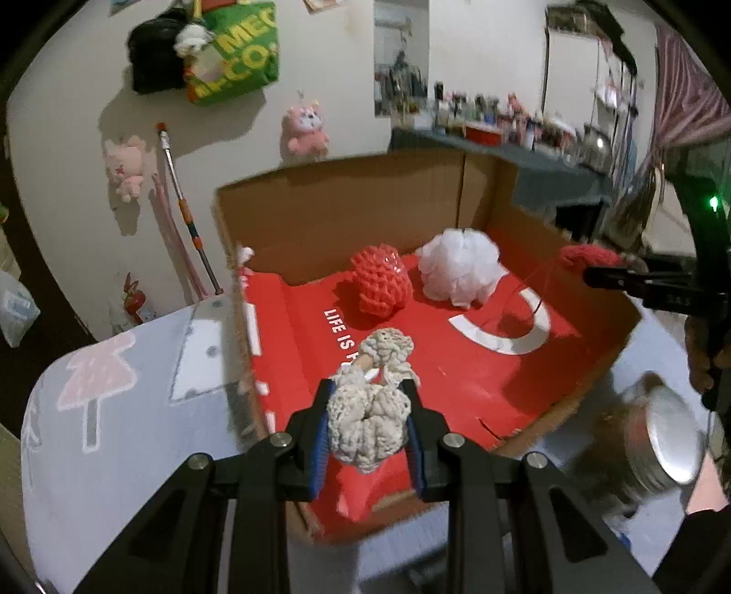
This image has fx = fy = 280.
greater camera distance (the spot at pixel (484,136), the spot at pixel (275,375)): spot at pixel (484,136)
the spot at pixel (166,331)/the spot at pixel (379,390) closer to camera: spot at pixel (379,390)
far object the spot at pixel (328,211) vs the spot at pixel (299,140): spot at pixel (299,140)
the spot at pixel (249,169) z-depth (mm): 981
